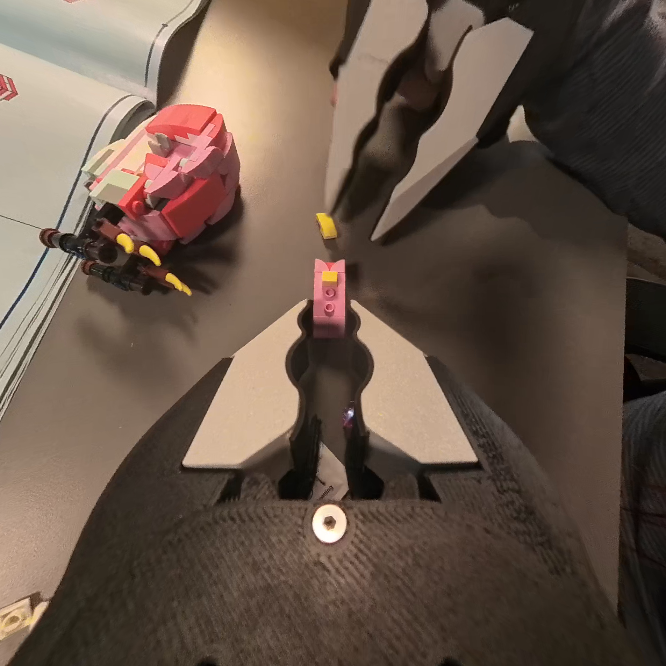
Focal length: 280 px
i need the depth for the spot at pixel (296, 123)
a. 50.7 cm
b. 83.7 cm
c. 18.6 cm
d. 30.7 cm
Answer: c
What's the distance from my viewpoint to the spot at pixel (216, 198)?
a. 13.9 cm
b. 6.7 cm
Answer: a
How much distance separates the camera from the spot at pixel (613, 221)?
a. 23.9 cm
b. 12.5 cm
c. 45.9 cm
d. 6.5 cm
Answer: a
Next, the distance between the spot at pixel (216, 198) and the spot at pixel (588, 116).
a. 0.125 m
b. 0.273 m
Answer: b
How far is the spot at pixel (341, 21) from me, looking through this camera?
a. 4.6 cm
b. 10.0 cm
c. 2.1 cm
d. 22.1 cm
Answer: d
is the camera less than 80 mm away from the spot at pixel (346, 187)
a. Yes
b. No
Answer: b
